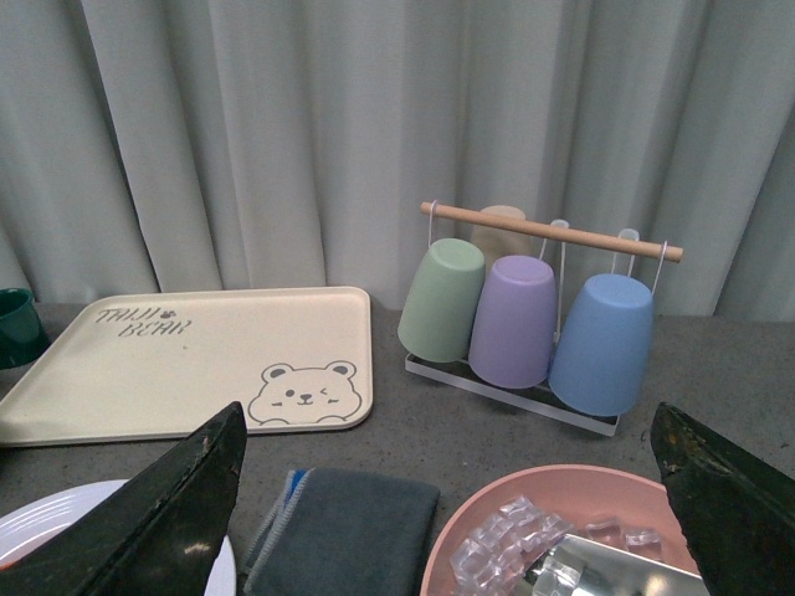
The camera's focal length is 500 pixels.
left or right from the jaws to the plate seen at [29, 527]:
left
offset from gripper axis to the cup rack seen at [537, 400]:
13.0 centimetres right; 26.2 centimetres down
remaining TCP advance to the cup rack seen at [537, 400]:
30.5 centimetres
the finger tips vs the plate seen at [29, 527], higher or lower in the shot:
higher
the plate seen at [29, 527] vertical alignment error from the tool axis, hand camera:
25.8 centimetres down
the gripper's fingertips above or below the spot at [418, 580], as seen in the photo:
above
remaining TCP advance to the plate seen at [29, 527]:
15.7 centimetres
